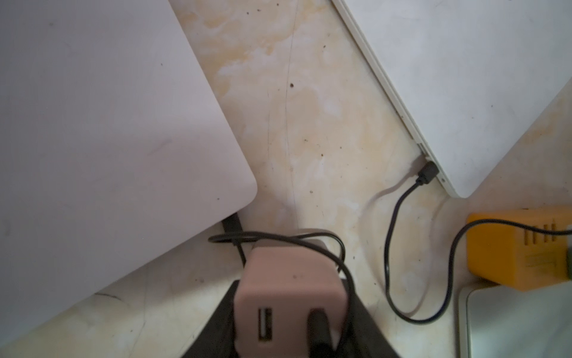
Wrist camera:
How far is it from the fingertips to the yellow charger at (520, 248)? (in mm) 171 millimetres
